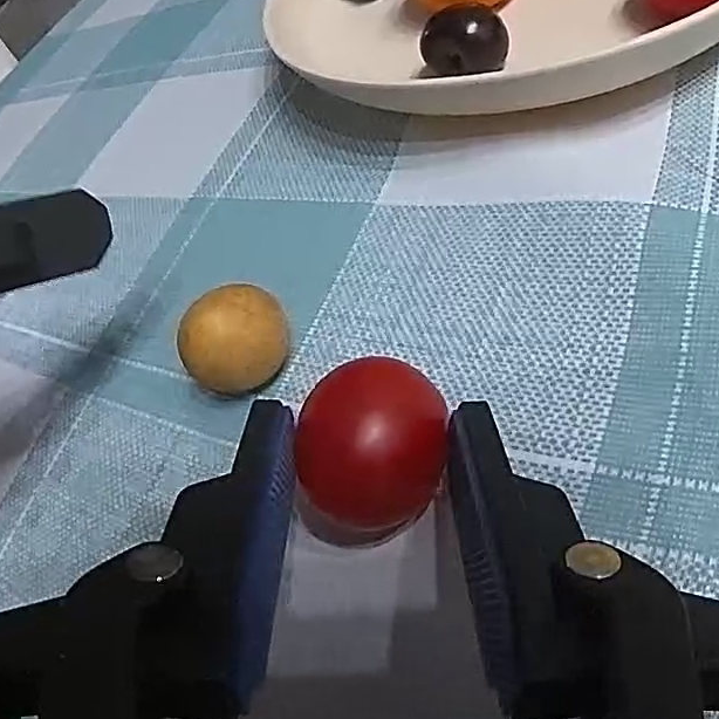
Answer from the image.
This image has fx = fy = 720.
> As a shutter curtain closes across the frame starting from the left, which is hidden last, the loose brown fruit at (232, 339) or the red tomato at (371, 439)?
the red tomato
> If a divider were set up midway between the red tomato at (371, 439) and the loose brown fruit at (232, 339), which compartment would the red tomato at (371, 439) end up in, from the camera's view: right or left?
right
